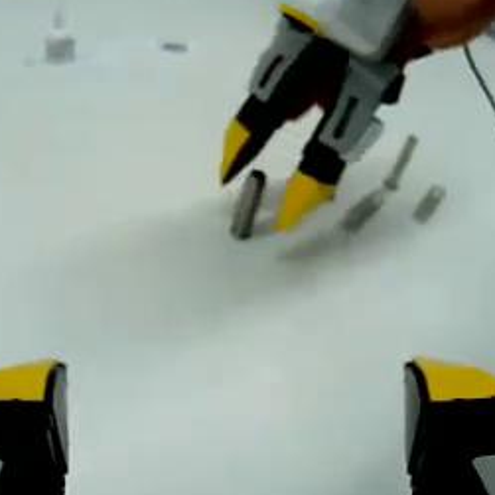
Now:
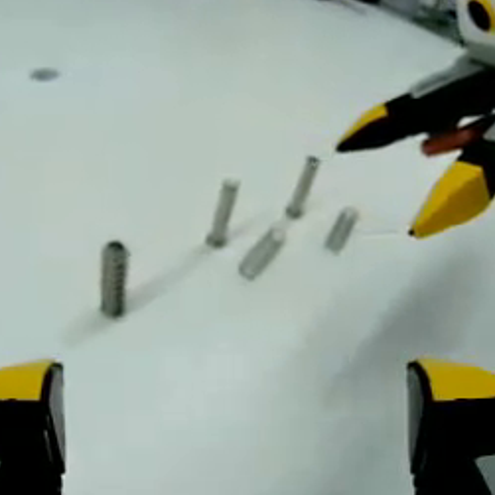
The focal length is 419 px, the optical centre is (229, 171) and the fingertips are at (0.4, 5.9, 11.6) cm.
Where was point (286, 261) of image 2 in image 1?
[380, 224]
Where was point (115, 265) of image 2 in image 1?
[255, 189]
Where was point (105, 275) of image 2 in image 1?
[243, 197]
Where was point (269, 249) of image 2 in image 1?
[367, 210]
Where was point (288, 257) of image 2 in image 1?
[382, 220]
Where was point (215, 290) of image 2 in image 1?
[320, 238]
